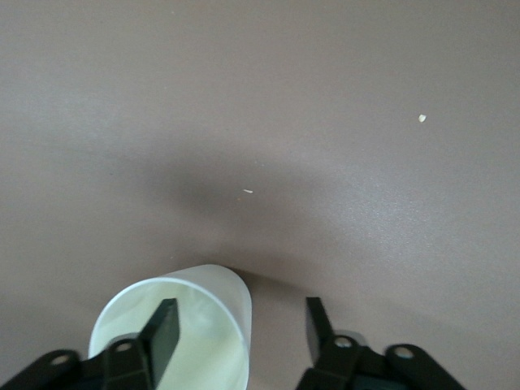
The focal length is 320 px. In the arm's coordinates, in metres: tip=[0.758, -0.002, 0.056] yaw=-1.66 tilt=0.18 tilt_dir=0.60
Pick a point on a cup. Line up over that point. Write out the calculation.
Cup: pixel (210, 357)
Where the gripper would land: (241, 310)
Gap right in the picture ≈ -0.026 m
Gap up in the picture ≈ -0.042 m
Picture right, in the arm's axes = (cos(yaw), sin(yaw)) = (cos(-1.66), sin(-1.66)) = (-0.089, -0.996)
Picture up, in the arm's axes = (-sin(yaw), cos(yaw)) = (0.996, -0.089)
Move = gap right · picture right + gap up · picture up = -0.026 · (-0.089, -0.996) + (-0.042) · (0.996, -0.089) = (-0.040, 0.030) m
Goal = tip + move = (0.758, -0.002) + (-0.040, 0.030) = (0.718, 0.028) m
Distance to move = √((-0.040)² + 0.030²) = 0.050 m
Lined up to begin with (within 0.02 m)? 0.050 ≥ 0.02, so no
